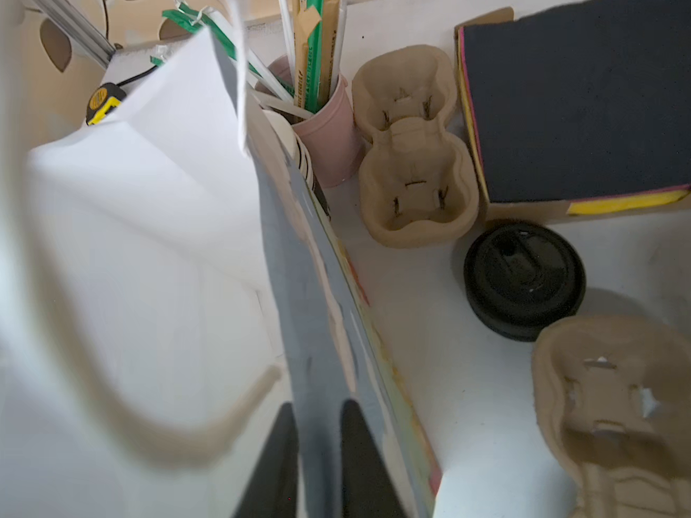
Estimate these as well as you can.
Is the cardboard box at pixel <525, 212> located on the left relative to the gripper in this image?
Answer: no
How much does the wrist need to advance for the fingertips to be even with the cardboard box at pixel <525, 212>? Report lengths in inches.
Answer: 8.7 in
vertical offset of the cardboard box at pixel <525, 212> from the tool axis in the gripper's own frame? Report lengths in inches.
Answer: down by 1.7 in
